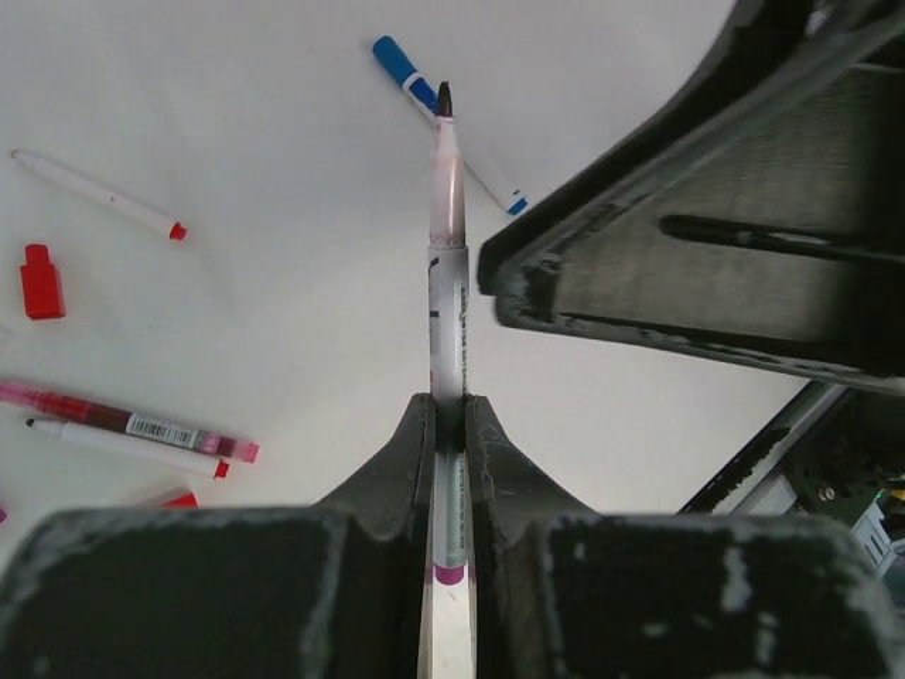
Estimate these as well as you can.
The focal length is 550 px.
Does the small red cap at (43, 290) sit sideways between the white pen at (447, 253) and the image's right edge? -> No.
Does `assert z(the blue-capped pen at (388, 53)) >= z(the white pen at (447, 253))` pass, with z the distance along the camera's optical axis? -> Yes.
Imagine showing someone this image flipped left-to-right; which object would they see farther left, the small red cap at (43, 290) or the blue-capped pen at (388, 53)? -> The blue-capped pen.
